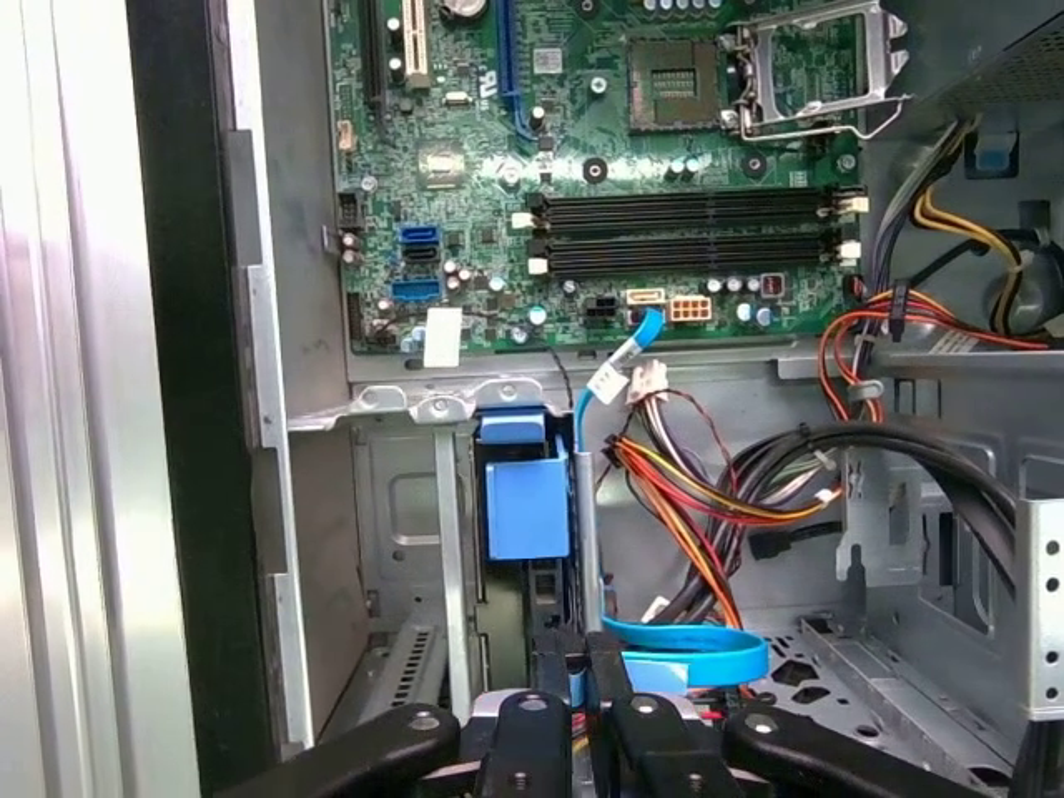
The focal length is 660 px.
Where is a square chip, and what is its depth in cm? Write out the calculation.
Position in the image: (674, 95)
Edges: (674, 40), (674, 130)
Apparent span = 130 - 40 = 90 px
Actual span: about 4.1 cm
Depth = focal length * actual span / apparent span = 660 * 4.1 / 90 = 30.1 cm
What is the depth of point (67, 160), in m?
0.317
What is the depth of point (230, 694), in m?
0.160
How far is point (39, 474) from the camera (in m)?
0.327
